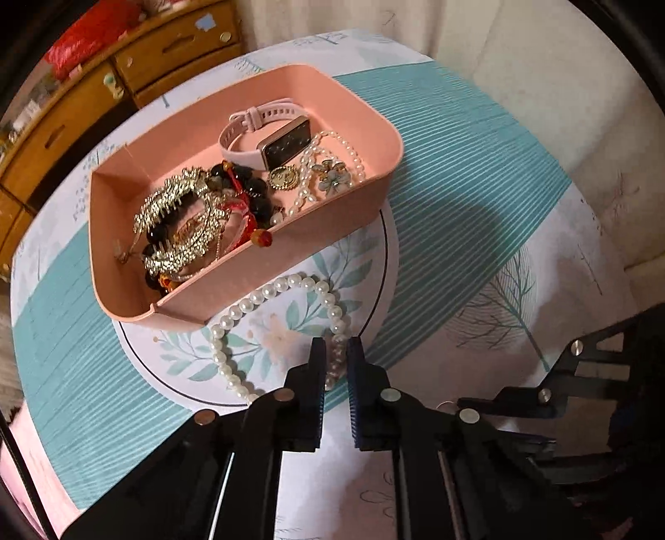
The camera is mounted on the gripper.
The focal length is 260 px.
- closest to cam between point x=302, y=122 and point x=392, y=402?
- The nearer one is point x=392, y=402.
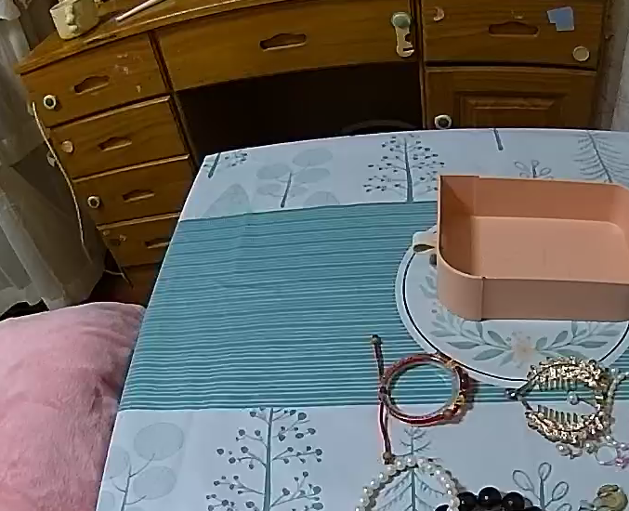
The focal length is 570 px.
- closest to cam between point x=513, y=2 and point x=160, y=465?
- The nearer one is point x=160, y=465.
